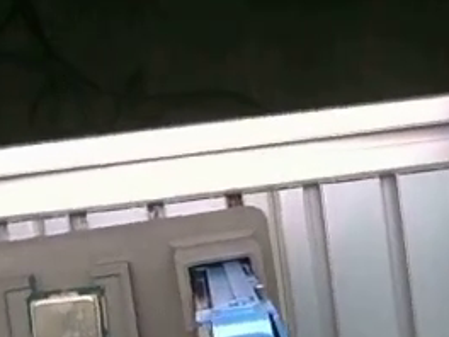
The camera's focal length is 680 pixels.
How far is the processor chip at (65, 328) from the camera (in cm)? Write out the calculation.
Real span: about 3.4 cm
Endpoints: (33, 332), (104, 325)
Apparent span = sqrt((104 - 33)^2 + (332 - 325)^2) = 71 px
Distance from the camera = focal length * real span / apparent span = 680 * 3.4 / 71 = 32.6 cm
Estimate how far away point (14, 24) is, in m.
1.148
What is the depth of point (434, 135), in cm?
34.3
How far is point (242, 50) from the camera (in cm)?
115.6
